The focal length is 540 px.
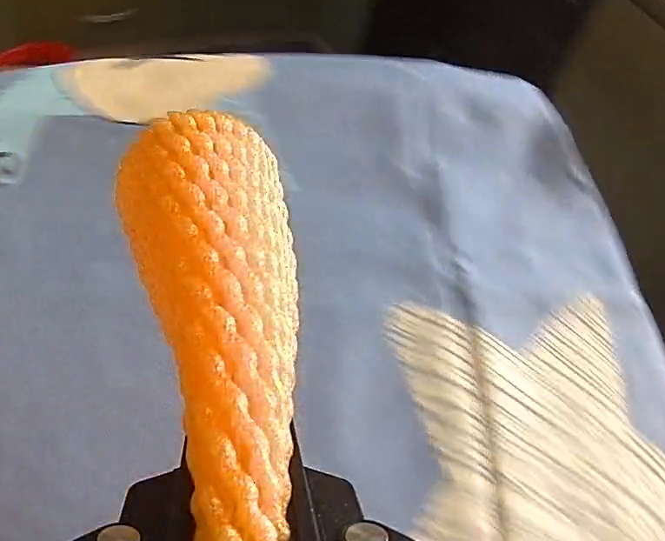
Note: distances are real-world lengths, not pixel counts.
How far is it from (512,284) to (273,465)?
0.228 meters

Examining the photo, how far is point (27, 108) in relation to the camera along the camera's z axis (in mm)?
248

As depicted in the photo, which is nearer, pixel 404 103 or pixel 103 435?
pixel 103 435

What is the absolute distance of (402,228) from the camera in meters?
0.281

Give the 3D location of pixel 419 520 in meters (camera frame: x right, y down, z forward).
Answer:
(0.038, 0.098, 0.196)

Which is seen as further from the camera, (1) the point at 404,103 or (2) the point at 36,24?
(2) the point at 36,24

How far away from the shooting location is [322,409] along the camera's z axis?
214 millimetres

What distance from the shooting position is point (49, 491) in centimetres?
16.5

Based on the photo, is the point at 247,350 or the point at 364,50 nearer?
the point at 247,350

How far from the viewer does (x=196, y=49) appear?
1491 millimetres

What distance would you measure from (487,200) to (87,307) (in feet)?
0.749

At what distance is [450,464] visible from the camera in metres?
0.213

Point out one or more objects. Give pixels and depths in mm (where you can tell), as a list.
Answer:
- orange foam net [215,290]
- pale star [523,420]: 235 mm

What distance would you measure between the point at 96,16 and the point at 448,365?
1.412m

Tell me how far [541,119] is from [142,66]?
26.7cm

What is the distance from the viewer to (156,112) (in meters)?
0.269

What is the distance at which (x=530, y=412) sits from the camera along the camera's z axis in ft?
0.780

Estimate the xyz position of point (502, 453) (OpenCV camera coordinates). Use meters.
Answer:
(0.078, 0.079, 0.222)
